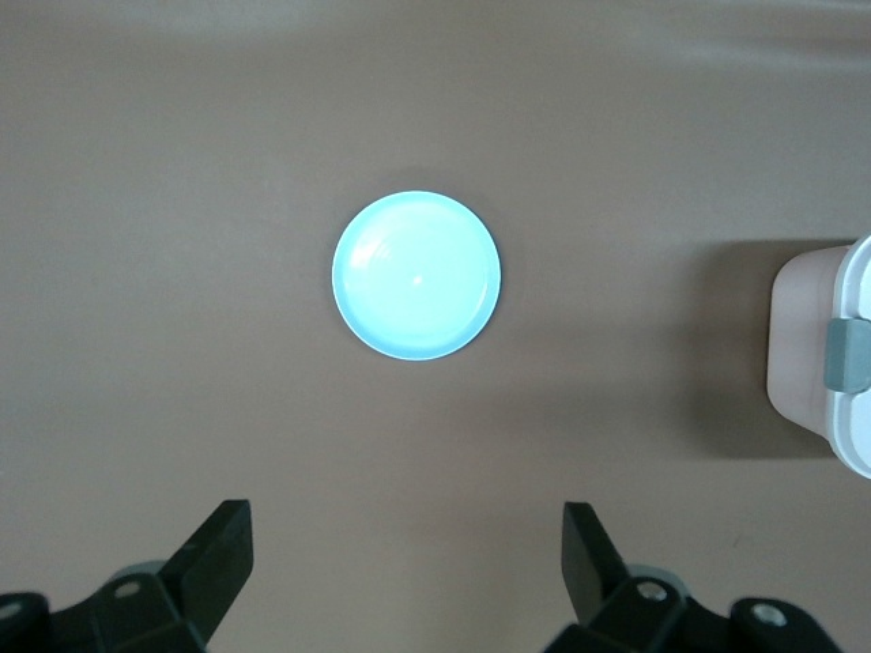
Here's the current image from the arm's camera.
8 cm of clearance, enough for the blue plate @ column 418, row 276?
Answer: no
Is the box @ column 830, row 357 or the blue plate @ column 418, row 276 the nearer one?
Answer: the box
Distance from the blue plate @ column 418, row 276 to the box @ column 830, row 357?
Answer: approx. 0.402 m
